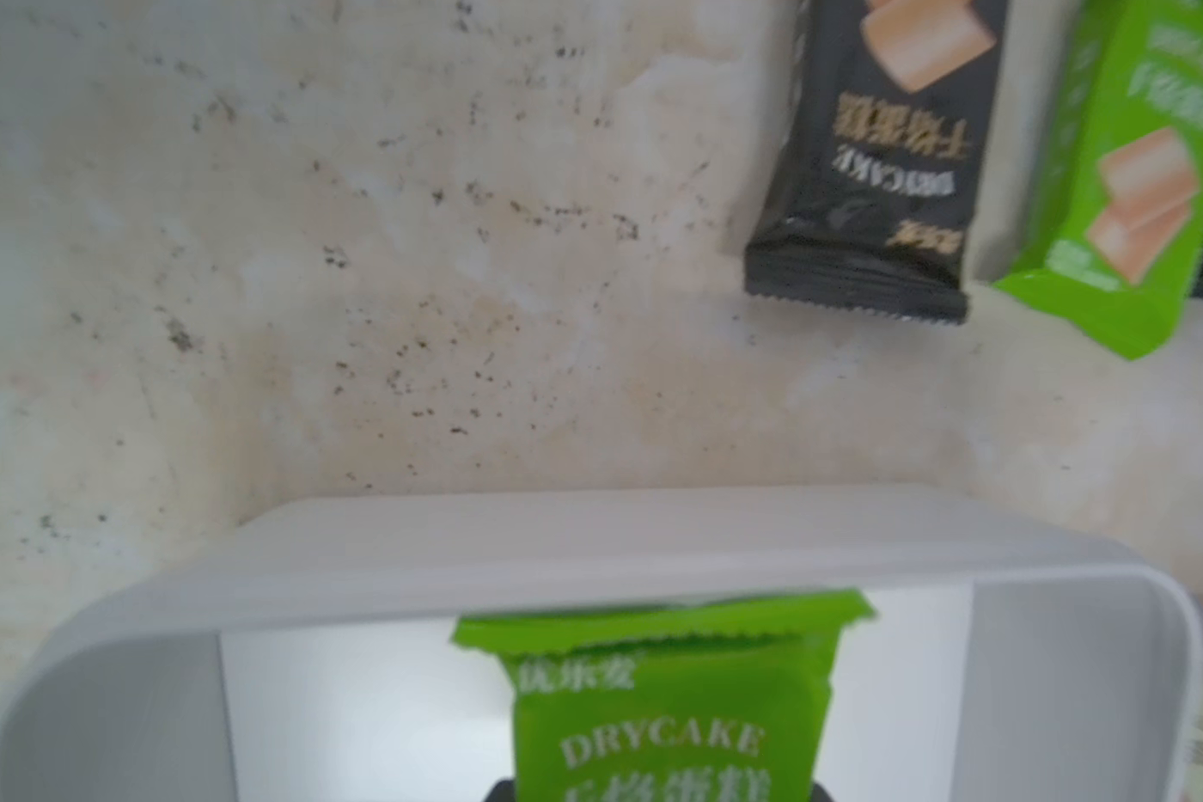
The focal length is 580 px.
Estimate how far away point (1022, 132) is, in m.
0.135
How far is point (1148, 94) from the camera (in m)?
0.124
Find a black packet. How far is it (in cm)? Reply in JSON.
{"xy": [870, 205], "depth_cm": 11.5}
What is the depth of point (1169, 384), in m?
0.156
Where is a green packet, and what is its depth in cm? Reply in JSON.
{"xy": [1167, 54], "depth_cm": 12.3}
